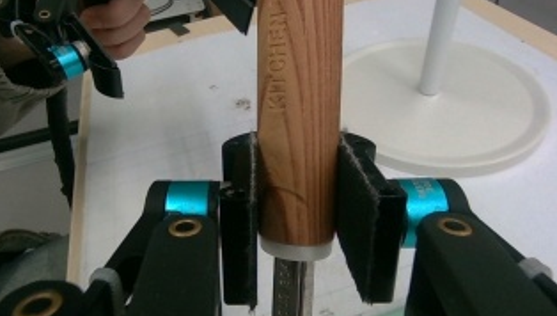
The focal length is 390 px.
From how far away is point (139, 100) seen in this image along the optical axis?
0.44 meters

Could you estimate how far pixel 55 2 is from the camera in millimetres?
188

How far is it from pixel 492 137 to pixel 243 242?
0.32m

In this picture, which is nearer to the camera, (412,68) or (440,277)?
(440,277)

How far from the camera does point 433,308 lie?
7.0 cm

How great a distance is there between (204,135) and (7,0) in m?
0.21

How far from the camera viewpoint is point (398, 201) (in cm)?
7.4

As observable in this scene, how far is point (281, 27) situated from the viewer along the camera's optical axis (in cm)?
9.2

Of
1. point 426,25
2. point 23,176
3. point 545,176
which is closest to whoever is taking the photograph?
point 545,176

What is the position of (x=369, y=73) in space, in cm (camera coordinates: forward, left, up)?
(41.9, -9.7, 9.1)

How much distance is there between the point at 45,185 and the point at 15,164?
0.652 ft

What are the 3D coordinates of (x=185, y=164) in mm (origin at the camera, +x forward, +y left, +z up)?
(359, 88, -6)

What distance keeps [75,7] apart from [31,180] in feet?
4.19

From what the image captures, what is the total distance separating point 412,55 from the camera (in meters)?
0.44

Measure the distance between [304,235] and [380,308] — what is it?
0.19 metres

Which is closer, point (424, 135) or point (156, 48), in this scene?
point (424, 135)

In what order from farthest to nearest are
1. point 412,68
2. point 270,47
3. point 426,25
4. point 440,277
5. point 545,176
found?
1. point 426,25
2. point 412,68
3. point 545,176
4. point 270,47
5. point 440,277

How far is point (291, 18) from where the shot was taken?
9.2 cm

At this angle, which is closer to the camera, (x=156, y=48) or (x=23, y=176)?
(x=156, y=48)

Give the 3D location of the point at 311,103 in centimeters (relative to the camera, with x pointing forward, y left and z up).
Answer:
(9.3, -0.8, 1.3)

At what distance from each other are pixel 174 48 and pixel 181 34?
0.134ft

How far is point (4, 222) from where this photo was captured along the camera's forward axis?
1130mm

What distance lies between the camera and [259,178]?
9.4cm
